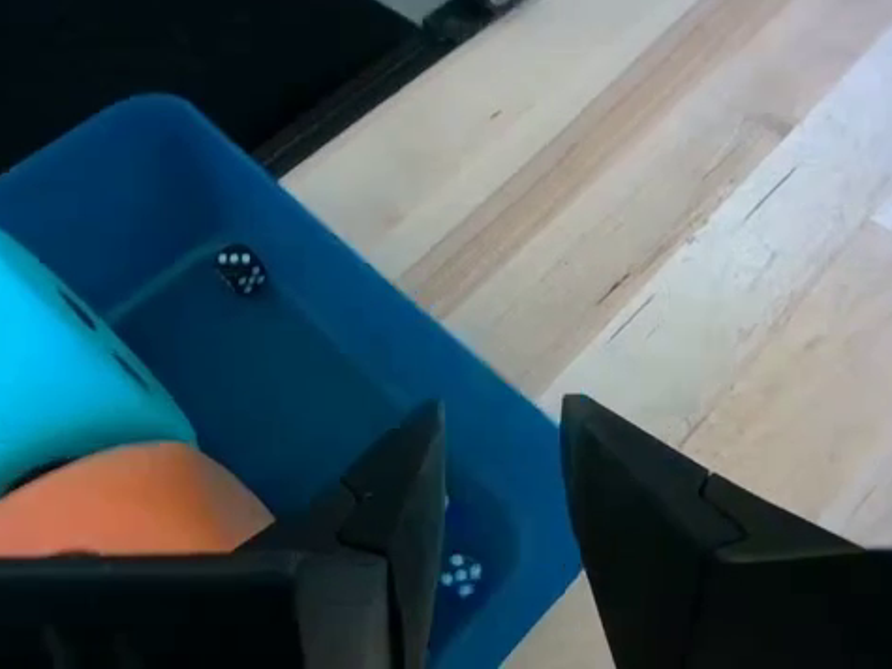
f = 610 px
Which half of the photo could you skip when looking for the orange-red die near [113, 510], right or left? Right.
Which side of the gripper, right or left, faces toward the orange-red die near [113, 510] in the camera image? Left.
